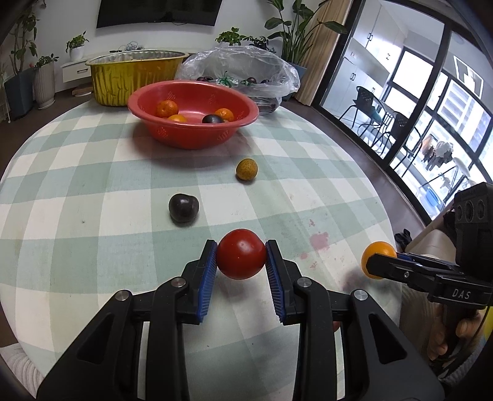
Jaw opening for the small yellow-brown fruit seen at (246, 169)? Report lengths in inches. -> 1.0 inches
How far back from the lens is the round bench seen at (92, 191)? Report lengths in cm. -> 16.3 centimeters
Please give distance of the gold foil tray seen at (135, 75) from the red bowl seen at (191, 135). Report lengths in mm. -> 206 millimeters
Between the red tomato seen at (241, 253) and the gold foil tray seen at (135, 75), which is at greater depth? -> the gold foil tray
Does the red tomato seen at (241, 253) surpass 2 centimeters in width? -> yes
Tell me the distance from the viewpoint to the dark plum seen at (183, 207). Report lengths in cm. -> 16.4 centimeters
